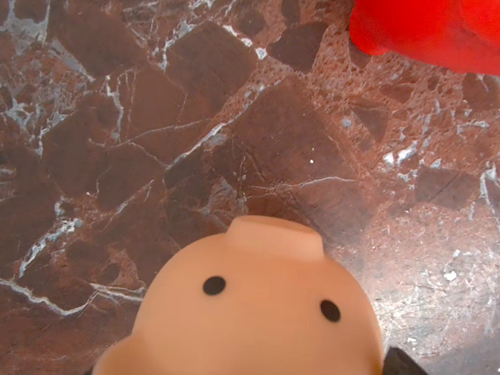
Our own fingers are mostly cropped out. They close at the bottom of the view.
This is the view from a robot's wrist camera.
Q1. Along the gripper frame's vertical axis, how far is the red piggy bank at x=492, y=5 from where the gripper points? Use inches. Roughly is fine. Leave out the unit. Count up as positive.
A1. 4

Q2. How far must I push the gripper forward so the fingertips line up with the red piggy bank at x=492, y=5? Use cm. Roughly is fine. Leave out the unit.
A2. 4

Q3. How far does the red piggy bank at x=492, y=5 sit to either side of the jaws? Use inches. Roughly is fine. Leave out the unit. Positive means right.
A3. 3

